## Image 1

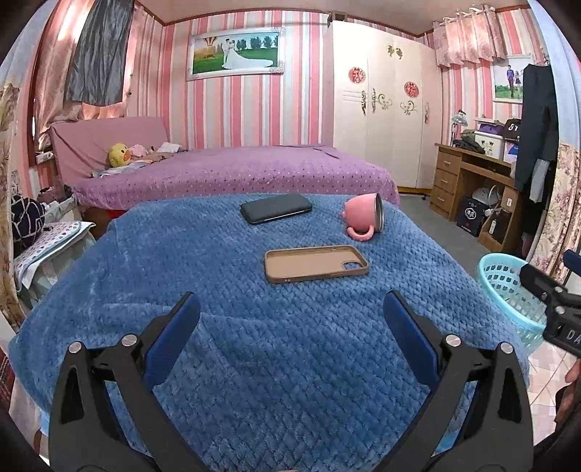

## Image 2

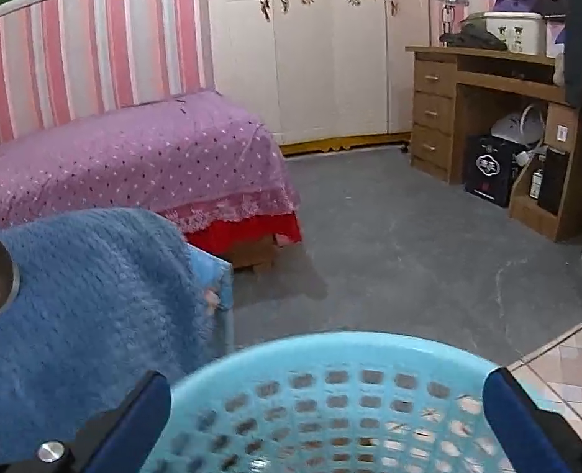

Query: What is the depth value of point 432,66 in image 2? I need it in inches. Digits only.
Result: 71.0
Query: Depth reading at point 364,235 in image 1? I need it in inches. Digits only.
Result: 15.3
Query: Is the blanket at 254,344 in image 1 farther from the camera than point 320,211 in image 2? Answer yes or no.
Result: no
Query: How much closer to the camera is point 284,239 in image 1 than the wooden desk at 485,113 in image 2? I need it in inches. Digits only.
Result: 52.4
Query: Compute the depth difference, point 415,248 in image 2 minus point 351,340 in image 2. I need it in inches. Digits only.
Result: 43.0
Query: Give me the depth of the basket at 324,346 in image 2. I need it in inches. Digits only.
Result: 9.2
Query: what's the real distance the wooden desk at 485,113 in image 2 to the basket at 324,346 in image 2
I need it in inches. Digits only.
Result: 75.8
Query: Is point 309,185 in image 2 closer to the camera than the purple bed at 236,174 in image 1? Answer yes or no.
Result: no
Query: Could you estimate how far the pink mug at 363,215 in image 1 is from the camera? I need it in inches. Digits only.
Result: 15.7
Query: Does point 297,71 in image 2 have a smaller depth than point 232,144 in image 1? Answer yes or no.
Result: yes
